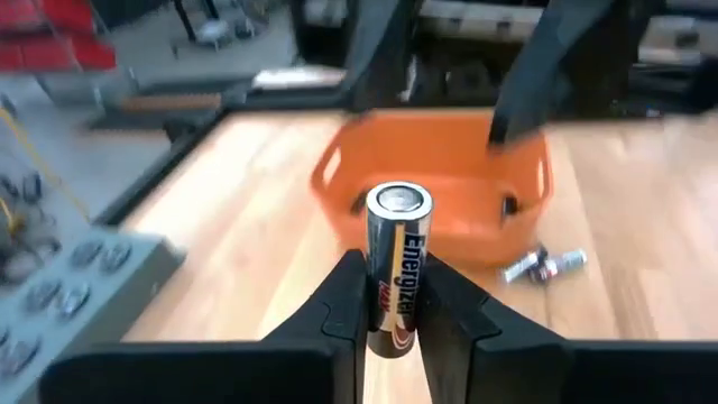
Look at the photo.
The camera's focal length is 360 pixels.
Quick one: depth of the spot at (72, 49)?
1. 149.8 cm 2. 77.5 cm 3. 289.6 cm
3.
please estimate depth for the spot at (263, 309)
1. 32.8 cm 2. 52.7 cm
1.
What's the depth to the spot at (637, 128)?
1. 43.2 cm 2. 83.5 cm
1.
